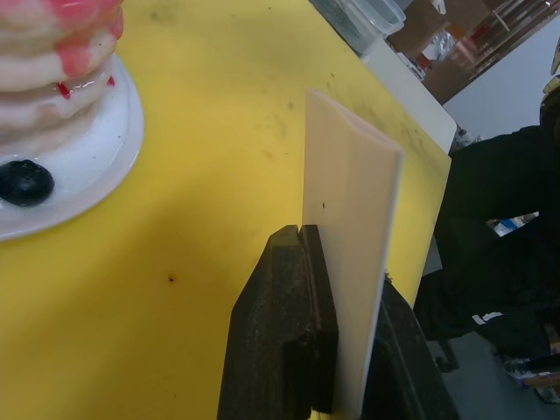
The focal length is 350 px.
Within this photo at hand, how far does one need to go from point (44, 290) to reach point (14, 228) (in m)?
0.02

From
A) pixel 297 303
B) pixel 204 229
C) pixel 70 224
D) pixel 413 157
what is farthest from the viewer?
pixel 413 157

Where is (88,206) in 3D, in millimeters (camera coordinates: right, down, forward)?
(-64, -1, 115)

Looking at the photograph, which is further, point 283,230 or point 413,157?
point 413,157

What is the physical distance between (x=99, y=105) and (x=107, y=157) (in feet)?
0.07

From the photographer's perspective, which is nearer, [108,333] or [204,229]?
[108,333]

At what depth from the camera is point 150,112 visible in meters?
0.17

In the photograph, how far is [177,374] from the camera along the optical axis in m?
0.11

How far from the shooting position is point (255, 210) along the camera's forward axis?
0.564 ft

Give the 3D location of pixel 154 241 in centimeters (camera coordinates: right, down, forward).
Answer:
(-4.7, 1.2, 13.0)

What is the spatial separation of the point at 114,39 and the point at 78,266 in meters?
0.07

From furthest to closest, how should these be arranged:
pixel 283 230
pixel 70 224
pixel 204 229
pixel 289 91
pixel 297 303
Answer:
1. pixel 289 91
2. pixel 204 229
3. pixel 70 224
4. pixel 283 230
5. pixel 297 303

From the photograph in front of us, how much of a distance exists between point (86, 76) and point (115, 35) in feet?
0.05

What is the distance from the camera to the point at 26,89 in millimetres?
91

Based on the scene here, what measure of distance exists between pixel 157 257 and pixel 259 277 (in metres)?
0.07

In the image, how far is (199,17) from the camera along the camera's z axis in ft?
0.77

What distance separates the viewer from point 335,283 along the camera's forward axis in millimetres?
65

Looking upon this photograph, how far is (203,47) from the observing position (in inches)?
8.64

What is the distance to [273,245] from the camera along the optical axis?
0.08 m

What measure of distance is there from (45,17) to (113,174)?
0.05m

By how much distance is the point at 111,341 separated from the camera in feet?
0.34

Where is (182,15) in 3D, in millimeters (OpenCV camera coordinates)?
(-64, -128, 225)

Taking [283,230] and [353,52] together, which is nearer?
[283,230]
